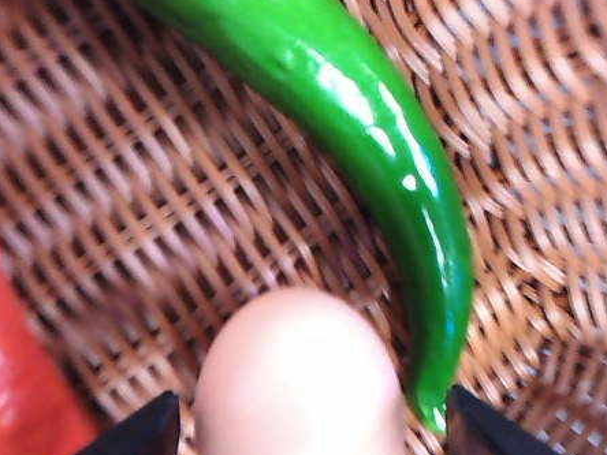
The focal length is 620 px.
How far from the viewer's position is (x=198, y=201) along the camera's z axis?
151 millimetres

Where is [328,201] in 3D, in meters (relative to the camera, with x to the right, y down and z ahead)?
(0.006, -0.007, 0.156)

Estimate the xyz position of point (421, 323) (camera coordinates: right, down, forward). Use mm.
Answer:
(28, 23, 146)

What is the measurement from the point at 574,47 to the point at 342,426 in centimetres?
8.6

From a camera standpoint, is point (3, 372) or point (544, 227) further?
point (544, 227)

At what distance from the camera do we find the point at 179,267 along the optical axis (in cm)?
15.3

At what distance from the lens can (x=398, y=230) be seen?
13.7 centimetres

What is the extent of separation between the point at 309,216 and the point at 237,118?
3.0cm

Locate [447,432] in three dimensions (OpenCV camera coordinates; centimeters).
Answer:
(2.9, 4.1, 12.2)

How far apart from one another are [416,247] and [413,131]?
1.02 inches

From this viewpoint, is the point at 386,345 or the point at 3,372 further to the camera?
the point at 386,345

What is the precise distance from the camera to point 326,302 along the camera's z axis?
128 mm

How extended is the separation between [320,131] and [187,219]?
42 mm

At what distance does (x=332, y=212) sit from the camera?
0.16 meters

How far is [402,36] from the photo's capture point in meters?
0.15

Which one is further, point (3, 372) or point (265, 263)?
point (265, 263)

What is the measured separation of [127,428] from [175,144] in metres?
0.07

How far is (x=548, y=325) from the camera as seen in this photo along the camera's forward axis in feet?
0.56

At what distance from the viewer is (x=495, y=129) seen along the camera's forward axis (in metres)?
0.15

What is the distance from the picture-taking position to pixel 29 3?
0.467ft
